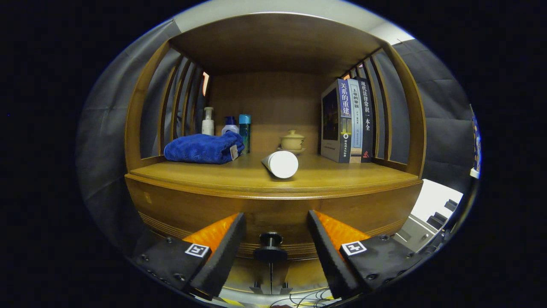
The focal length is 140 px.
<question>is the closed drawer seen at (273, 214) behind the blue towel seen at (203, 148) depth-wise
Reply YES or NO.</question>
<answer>NO</answer>
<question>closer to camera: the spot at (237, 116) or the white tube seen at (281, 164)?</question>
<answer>Closer: the white tube seen at (281, 164)</answer>
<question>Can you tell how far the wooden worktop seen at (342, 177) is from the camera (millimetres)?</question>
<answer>Roughly 207 millimetres from the viewpoint.</answer>
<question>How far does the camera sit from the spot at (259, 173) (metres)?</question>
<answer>The depth is 0.235 metres.</answer>
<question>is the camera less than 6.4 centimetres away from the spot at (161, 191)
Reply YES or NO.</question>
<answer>NO</answer>
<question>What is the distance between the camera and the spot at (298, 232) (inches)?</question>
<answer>The depth is 6.2 inches.</answer>
